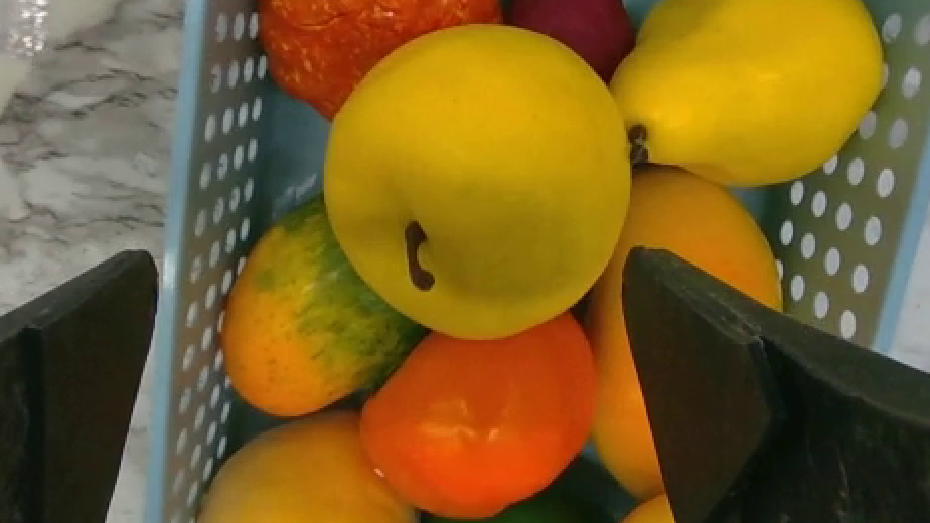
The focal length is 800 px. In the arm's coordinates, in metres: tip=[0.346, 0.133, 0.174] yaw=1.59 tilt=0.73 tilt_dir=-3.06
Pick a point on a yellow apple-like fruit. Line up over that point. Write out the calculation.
Yellow apple-like fruit: at (478, 176)
Going straight down, the gripper lands at: (403, 215)
Gap right in the image: about 0.017 m
Gap up in the image: about 0.012 m
Image right, in the arm's axes = (cos(yaw), sin(yaw)) = (cos(1.59), sin(1.59)) = (-0.019, 1.000)
Image up, in the arm's axes = (-sin(yaw), cos(yaw)) = (-1.000, -0.019)
Move = gap right * image right + gap up * image up = 0.017 * (-0.019, 1.000) + 0.012 * (-1.000, -0.019) = (-0.012, 0.017) m
Target = tip + move = (0.346, 0.133) + (-0.012, 0.017) = (0.334, 0.150) m
Length of the move = sqrt((-0.012)^2 + 0.017^2) = 0.021 m
Lined up before the move (within 0.02 m)? 0.021 >= 0.02, so no
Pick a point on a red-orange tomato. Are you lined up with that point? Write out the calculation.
Red-orange tomato: at (482, 415)
Going straight down, the gripper lands at: (403, 215)
Gap right in the image: about 0.020 m
Gap up in the image: about -0.066 m
Image right, in the arm's axes = (cos(yaw), sin(yaw)) = (cos(1.59), sin(1.59)) = (-0.019, 1.000)
Image up, in the arm's axes = (-sin(yaw), cos(yaw)) = (-1.000, -0.019)
Move = gap right * image right + gap up * image up = 0.020 * (-0.019, 1.000) + (-0.066) * (-1.000, -0.019) = (0.066, 0.021) m
Target = tip + move = (0.346, 0.133) + (0.066, 0.021) = (0.412, 0.154) m
Length of the move = sqrt(0.066^2 + 0.021^2) = 0.069 m
Lined up (within 0.02 m)? 0.069 >= 0.02, so no
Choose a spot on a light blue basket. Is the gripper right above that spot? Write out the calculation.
Light blue basket: at (206, 153)
Going straight down, the gripper lands at: (403, 215)
Gap right in the image: about -0.061 m
Gap up in the image: about 0.009 m
Image right, in the arm's axes = (cos(yaw), sin(yaw)) = (cos(1.59), sin(1.59)) = (-0.019, 1.000)
Image up, in the arm's axes = (-sin(yaw), cos(yaw)) = (-1.000, -0.019)
Move = gap right * image right + gap up * image up = -0.061 * (-0.019, 1.000) + 0.009 * (-1.000, -0.019) = (-0.008, -0.061) m
Target = tip + move = (0.346, 0.133) + (-0.008, -0.061) = (0.338, 0.072) m
Length of the move = sqrt((-0.008)^2 + (-0.061)^2) = 0.062 m
Lined up (within 0.02 m)? 0.062 >= 0.02, so no
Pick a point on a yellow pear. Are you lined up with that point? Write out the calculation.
Yellow pear: at (753, 67)
Going straight down, the gripper lands at: (403, 215)
Gap right in the image: about 0.093 m
Gap up in the image: about 0.034 m
Image right, in the arm's axes = (cos(yaw), sin(yaw)) = (cos(1.59), sin(1.59)) = (-0.019, 1.000)
Image up, in the arm's axes = (-sin(yaw), cos(yaw)) = (-1.000, -0.019)
Move = gap right * image right + gap up * image up = 0.093 * (-0.019, 1.000) + 0.034 * (-1.000, -0.019) = (-0.036, 0.092) m
Target = tip + move = (0.346, 0.133) + (-0.036, 0.092) = (0.310, 0.225) m
Length of the move = sqrt((-0.036)^2 + 0.092^2) = 0.099 m
Lined up (within 0.02 m)? 0.099 >= 0.02, so no
